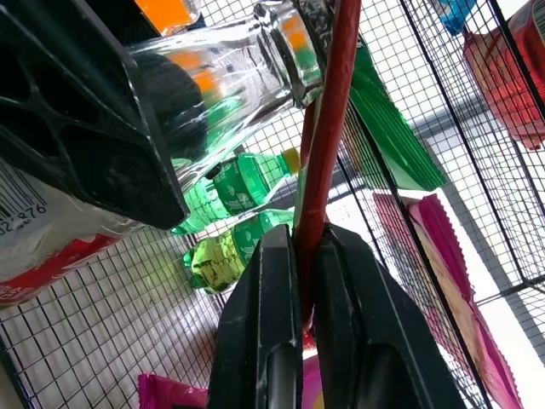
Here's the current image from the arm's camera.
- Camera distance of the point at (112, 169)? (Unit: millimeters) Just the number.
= 71
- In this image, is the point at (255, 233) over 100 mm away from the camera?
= Yes
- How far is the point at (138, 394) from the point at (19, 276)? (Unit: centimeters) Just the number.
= 17.3
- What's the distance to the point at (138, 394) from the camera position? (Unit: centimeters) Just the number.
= 22.0
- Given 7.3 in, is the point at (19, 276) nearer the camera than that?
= Yes
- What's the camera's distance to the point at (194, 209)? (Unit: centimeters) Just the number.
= 36.4
